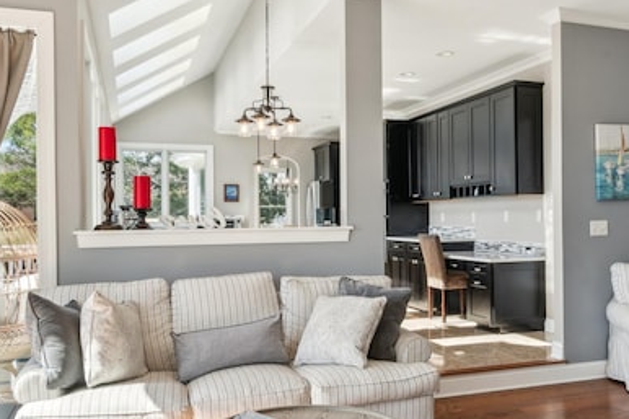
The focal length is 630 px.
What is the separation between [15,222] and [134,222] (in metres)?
0.62

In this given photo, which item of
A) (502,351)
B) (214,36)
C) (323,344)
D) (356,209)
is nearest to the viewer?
(323,344)

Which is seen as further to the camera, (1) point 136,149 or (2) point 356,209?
(1) point 136,149

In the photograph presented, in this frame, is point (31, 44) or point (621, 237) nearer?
point (31, 44)

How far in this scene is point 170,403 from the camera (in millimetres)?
2841

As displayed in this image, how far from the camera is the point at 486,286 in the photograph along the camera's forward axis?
19.8ft

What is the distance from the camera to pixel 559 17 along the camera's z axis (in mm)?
4470

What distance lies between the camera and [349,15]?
4026 millimetres

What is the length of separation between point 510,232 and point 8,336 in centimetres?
485

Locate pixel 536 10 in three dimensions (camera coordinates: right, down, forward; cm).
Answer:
(163, -146, 449)

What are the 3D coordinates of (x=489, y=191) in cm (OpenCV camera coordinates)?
(181, -18, 635)

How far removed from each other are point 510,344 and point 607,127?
203cm

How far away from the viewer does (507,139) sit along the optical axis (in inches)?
237

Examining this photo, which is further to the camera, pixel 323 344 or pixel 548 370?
pixel 548 370

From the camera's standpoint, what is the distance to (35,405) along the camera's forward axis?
277 cm

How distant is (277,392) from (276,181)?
7063mm

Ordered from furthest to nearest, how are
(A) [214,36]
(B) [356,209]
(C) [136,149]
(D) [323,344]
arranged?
(C) [136,149] → (A) [214,36] → (B) [356,209] → (D) [323,344]

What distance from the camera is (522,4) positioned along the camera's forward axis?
171 inches

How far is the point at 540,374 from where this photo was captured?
436cm

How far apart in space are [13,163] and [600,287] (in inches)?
156

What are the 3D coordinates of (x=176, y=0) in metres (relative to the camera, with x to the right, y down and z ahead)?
(-1.21, -1.86, 5.81)

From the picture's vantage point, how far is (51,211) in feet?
11.9

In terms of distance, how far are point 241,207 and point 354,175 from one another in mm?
6616
